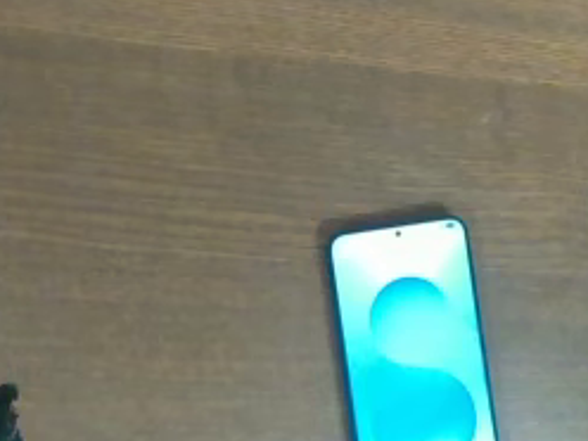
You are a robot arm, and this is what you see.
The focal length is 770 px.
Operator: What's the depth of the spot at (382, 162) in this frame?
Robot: Approximately 40.9 cm
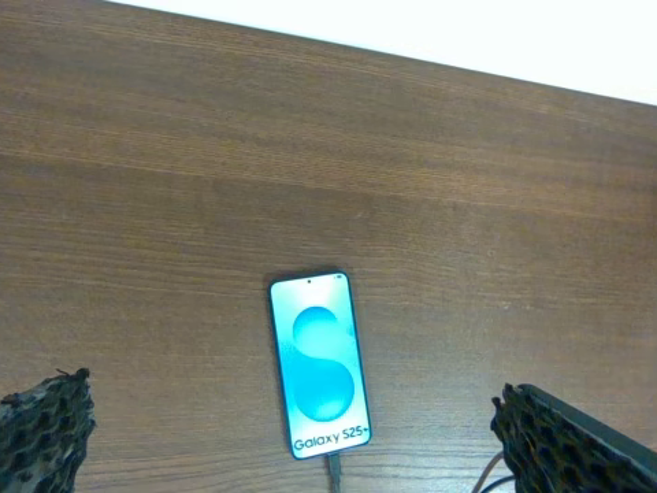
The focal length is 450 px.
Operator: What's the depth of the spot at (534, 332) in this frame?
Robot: Approximately 47.9 cm
